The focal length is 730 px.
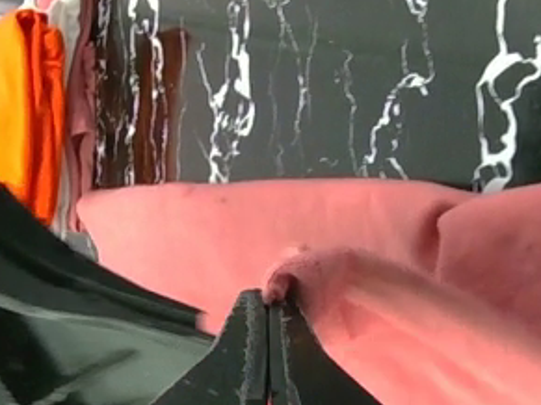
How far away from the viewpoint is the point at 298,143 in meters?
0.363

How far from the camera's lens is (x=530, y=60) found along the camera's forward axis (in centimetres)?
23.7

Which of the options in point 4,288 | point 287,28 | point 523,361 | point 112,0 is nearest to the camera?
point 523,361

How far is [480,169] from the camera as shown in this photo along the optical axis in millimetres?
257

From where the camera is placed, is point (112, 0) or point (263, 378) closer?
point (263, 378)

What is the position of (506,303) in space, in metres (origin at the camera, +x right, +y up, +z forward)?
(0.073, -0.031, 0.223)

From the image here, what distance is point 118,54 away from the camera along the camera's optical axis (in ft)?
2.010

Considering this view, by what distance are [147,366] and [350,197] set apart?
0.111 metres

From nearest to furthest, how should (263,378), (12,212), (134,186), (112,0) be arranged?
1. (263,378)
2. (12,212)
3. (134,186)
4. (112,0)

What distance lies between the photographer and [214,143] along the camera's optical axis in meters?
0.447

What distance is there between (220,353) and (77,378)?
0.561ft

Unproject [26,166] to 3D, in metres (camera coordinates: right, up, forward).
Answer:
(-0.209, 0.031, 0.625)

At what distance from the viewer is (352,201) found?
12.11 inches

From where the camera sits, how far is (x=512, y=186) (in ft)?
0.801

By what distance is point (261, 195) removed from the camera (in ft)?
1.232

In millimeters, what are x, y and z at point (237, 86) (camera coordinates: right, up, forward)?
(-19, 67, 421)

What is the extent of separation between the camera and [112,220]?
21.88 inches

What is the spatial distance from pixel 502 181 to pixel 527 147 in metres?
0.015

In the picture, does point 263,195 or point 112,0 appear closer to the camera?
point 263,195

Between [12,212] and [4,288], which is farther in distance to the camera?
[12,212]

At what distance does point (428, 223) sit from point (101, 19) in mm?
479

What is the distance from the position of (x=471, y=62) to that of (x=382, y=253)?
0.261 feet

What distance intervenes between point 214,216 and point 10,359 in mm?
177
